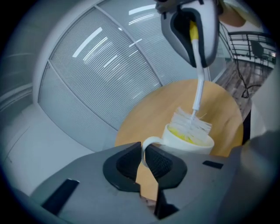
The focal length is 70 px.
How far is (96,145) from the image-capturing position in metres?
1.233

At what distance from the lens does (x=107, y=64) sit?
2.148ft

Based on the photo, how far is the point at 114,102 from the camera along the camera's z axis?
2.941ft

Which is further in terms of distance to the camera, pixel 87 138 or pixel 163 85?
pixel 87 138

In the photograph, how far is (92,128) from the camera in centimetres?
101.0

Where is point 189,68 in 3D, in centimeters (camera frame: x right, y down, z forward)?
(76.5, -67.9, 80.3)

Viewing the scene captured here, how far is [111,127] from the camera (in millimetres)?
1067

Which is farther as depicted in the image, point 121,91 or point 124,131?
point 121,91

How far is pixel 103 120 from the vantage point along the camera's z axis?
0.982 meters

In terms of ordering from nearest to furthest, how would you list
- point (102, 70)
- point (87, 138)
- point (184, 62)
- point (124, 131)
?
point (124, 131) → point (102, 70) → point (184, 62) → point (87, 138)

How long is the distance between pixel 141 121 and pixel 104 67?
0.776 metres

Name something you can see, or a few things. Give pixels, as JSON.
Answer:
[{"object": "brush", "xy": [192, 124]}, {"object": "cup", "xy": [188, 140]}]

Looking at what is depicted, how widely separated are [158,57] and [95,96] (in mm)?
994

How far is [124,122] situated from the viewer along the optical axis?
2.501 feet

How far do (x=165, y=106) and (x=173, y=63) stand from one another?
745 millimetres

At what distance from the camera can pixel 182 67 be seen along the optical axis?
2.596 ft

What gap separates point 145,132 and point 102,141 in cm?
122.0

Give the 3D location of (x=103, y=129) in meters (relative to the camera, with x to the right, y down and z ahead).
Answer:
(-0.676, 0.325, 1.055)
